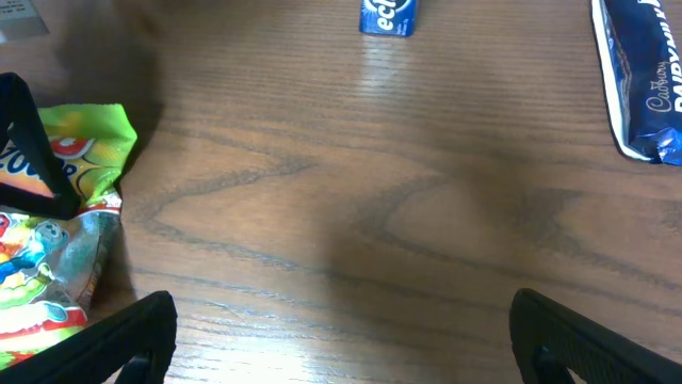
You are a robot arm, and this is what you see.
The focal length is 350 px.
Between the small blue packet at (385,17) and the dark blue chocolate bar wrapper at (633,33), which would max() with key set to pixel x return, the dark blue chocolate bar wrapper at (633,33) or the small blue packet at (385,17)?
The dark blue chocolate bar wrapper.

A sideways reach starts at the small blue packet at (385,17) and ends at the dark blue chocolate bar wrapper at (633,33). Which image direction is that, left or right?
Right.

